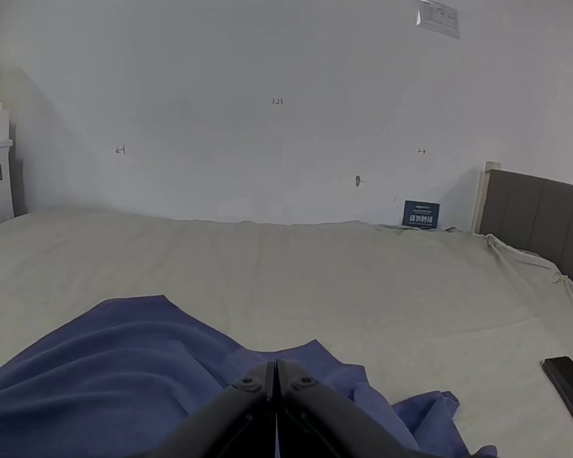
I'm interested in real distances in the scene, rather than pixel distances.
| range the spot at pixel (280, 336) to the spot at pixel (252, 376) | 0.336 m |
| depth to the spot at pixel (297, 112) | 1.046 m |
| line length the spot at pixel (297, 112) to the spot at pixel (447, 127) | 0.654 m |
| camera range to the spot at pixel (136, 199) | 1.102 m |
